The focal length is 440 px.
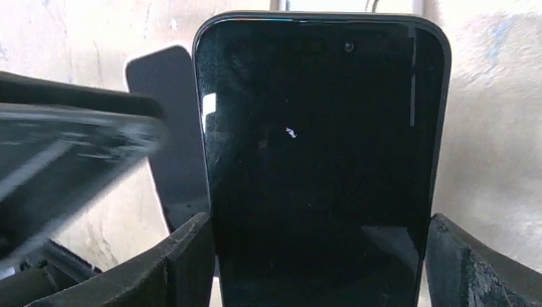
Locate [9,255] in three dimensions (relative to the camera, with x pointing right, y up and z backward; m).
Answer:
(-0.096, -0.038, -0.172)

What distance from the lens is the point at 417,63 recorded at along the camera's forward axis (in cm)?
11.5

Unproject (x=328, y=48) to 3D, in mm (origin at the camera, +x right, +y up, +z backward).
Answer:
(16, 28, -118)

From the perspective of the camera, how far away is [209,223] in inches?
5.45

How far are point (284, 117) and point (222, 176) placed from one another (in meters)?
0.028

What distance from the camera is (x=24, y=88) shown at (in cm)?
21.8

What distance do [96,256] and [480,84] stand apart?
39.4cm

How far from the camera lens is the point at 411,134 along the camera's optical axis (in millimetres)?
122

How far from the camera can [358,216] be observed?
5.31 inches

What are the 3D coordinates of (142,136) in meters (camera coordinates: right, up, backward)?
(-0.051, 0.007, -0.185)

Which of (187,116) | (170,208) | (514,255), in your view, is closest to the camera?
(514,255)

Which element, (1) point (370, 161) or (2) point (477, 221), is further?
(2) point (477, 221)

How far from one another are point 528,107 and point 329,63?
0.085 metres

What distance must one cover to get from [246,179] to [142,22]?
0.194 meters

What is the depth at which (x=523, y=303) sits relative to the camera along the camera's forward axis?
69 mm

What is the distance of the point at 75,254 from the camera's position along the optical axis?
1.551 feet

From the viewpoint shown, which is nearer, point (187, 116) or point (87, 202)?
point (87, 202)

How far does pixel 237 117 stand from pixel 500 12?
0.102 metres

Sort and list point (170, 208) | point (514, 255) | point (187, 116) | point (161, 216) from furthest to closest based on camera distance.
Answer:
point (161, 216)
point (170, 208)
point (187, 116)
point (514, 255)

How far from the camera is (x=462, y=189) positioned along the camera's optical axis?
17.5 cm

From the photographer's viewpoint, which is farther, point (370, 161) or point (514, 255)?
point (514, 255)

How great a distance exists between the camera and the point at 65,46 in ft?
1.203

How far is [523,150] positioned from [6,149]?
192mm
